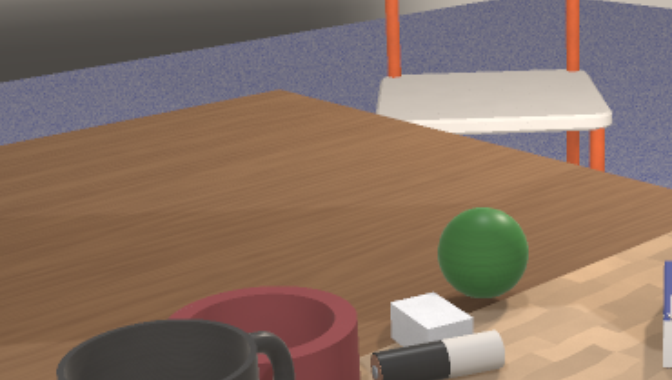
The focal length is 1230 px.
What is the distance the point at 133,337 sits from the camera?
54.5 centimetres

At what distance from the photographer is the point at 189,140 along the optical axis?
119.3 cm

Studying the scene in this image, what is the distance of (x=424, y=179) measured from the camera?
102.9 centimetres

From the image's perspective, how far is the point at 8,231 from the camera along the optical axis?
3.137 ft

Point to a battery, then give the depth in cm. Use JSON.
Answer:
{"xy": [436, 360], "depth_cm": 64.8}

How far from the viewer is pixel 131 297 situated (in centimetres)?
81.1

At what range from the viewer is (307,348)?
0.594m
